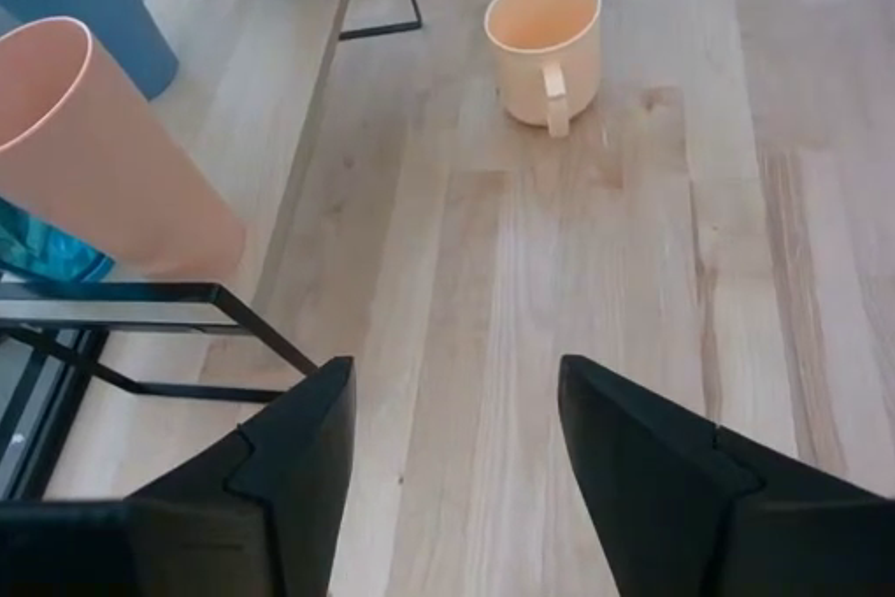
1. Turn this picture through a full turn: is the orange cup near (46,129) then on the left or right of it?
Left
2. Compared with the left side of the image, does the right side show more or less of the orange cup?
Less
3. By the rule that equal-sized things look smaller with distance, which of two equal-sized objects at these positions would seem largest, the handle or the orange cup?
The orange cup
